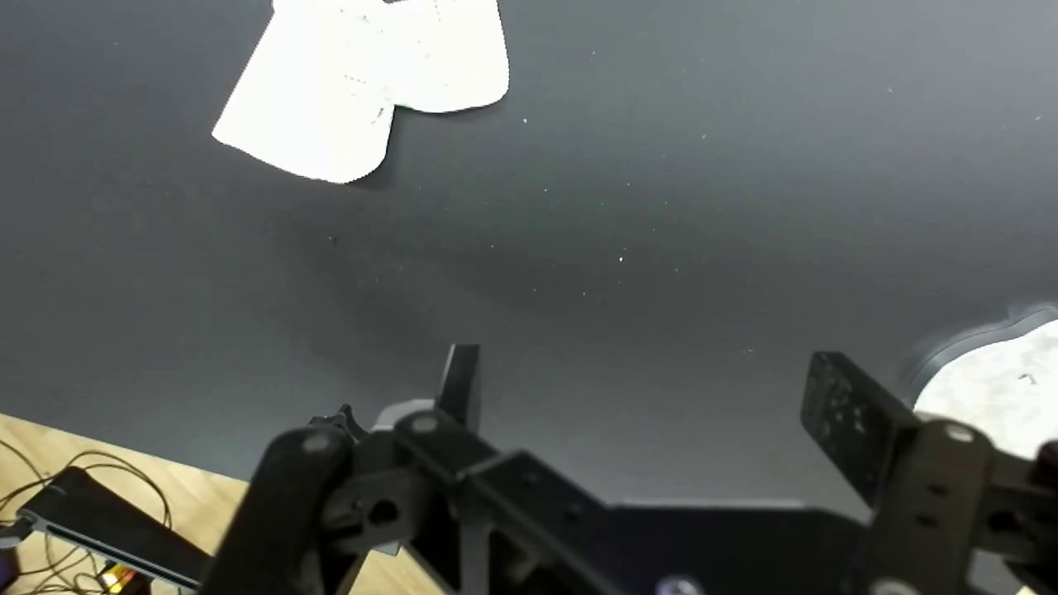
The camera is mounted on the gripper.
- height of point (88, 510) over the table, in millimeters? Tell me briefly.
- Its height is 172 mm.
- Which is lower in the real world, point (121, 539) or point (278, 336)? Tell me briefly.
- Point (278, 336) is lower.
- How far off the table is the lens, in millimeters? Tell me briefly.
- It's 512 mm up.
